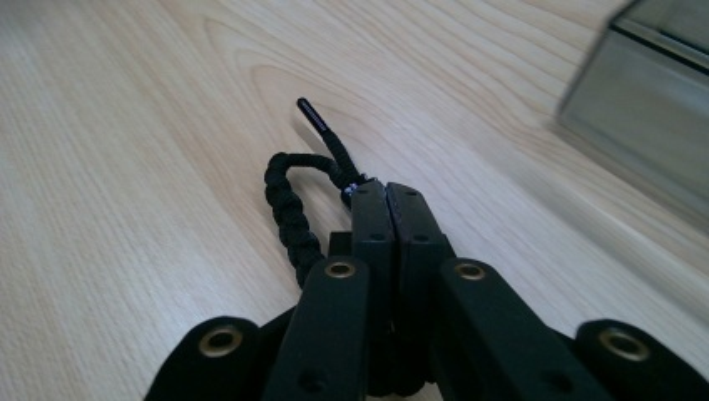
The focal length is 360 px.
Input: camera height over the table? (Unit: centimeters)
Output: Roughly 10.8 centimeters
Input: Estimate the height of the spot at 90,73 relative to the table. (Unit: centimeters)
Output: Roughly 0.0 centimeters
